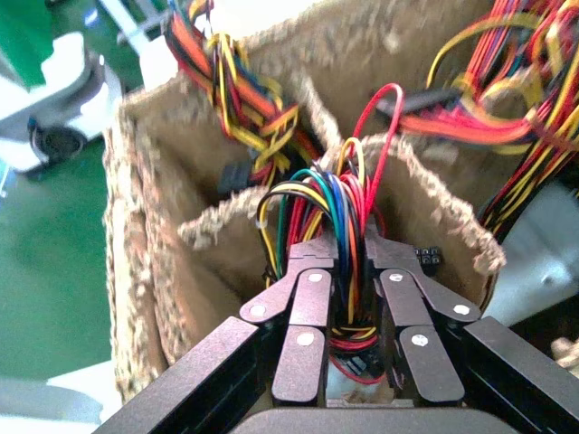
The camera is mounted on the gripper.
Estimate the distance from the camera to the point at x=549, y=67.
Close to 15.8 centimeters.
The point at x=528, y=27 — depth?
Estimated at 19.8 centimeters.
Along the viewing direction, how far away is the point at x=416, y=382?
Roughly 7.3 centimeters from the viewpoint.
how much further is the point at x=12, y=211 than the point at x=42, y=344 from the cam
The point at x=12, y=211 is 44.8 centimeters farther back.
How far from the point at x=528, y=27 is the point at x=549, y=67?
approx 5.7 centimeters
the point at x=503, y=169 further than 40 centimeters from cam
no
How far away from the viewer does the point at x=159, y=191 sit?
Estimated at 20.1 centimeters.
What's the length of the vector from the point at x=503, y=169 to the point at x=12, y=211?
My estimate is 206.9 centimeters.
